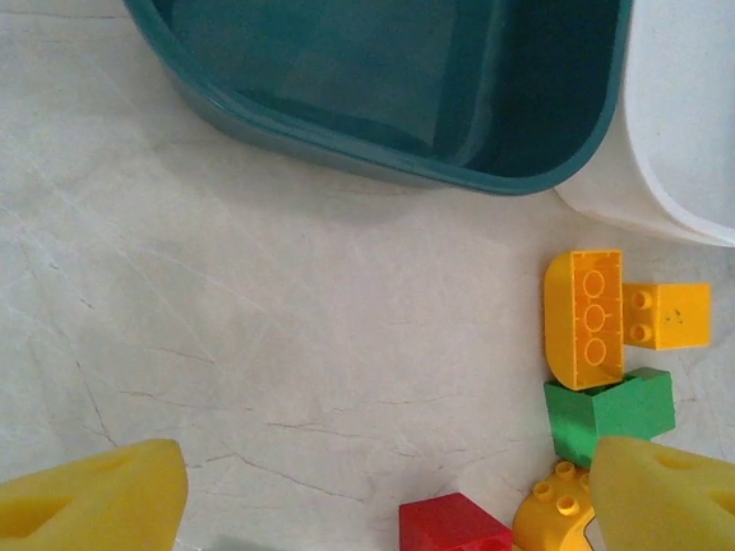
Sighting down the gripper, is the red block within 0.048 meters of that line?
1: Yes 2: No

2

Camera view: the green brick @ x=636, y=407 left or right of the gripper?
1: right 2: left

1

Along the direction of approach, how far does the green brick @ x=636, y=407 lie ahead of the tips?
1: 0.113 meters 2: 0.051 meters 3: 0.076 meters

1

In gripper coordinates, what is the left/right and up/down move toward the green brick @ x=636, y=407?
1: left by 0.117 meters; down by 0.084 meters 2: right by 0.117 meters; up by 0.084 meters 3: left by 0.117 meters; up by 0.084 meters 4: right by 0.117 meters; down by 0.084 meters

4

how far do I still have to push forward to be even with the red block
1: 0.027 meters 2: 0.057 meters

2

